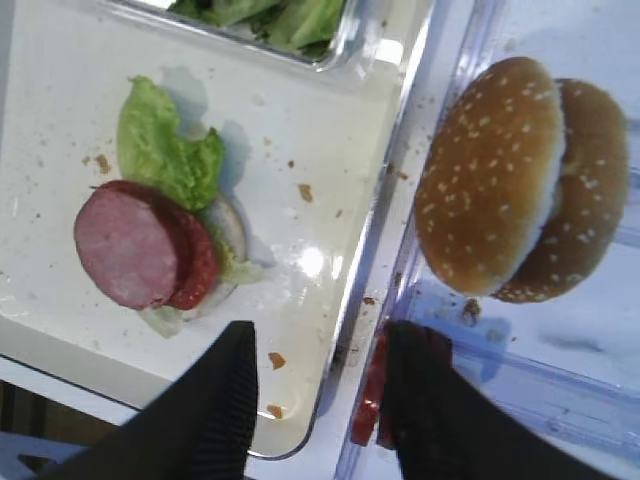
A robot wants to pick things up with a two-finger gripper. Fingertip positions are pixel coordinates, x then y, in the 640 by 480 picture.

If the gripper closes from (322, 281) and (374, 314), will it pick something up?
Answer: No

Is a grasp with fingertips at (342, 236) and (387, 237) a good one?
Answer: Yes

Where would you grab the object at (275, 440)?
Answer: [[340, 248], [376, 273]]

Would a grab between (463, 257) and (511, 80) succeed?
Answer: No

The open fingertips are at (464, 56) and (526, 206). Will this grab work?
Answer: No

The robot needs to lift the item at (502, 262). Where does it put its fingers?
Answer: [[396, 160], [583, 185]]

